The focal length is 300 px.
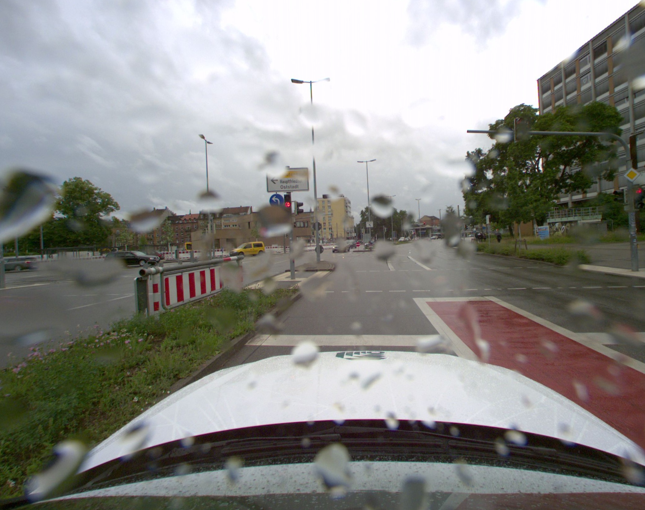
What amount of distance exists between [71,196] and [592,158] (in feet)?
346

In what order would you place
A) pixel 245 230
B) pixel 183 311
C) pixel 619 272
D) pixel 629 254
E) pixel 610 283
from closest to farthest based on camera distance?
pixel 183 311, pixel 610 283, pixel 619 272, pixel 629 254, pixel 245 230

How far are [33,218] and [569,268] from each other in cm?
10058

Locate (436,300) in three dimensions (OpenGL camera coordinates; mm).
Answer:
(2857, -1103, -7196)

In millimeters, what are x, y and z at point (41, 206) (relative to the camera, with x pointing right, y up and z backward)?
(-68365, 12009, -81460)

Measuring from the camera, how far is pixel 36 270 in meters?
32.3

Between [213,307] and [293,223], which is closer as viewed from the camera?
[213,307]

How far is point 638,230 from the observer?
2737 cm

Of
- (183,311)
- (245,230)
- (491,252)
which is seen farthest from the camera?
(245,230)

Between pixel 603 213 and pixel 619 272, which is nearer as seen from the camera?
pixel 619 272

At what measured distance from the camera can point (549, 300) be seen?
21.4 ft

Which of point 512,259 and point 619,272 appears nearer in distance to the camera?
point 619,272

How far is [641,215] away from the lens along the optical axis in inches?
1066

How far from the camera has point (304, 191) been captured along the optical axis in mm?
12311

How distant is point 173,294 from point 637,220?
137 feet

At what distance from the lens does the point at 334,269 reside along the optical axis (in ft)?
52.6

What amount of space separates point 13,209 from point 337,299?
96907 mm

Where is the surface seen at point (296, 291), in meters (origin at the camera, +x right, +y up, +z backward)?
(-0.71, -1.02, -8.94)

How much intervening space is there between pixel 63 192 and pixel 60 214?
8.31 meters

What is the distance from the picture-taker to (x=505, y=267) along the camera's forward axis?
13.9 metres

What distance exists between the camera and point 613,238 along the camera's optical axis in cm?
2440

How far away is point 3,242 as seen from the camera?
15.0 metres

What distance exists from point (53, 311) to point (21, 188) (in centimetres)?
9415
